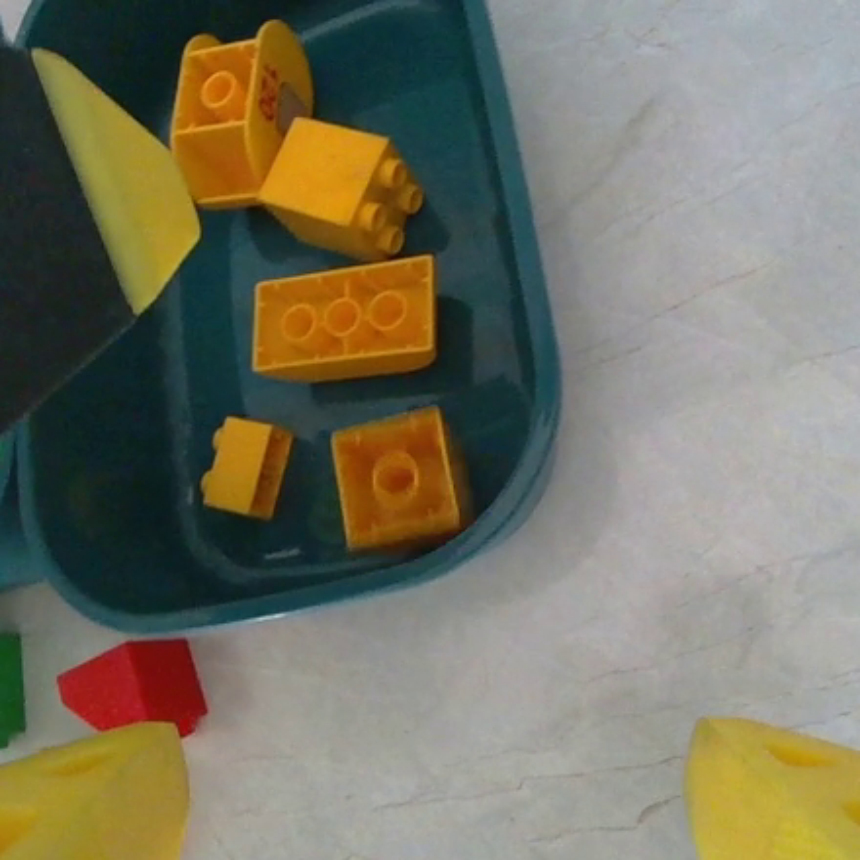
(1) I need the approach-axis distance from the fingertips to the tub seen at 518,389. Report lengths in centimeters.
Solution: Around 16.7 centimeters
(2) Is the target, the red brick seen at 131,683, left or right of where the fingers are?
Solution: Left
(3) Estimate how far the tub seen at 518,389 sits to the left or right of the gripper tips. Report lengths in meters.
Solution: 0.029 meters right
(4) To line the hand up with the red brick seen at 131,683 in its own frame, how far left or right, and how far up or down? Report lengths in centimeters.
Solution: 9.5 centimeters left and 9.7 centimeters down
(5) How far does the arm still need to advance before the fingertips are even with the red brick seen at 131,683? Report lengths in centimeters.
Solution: Around 12.2 centimeters
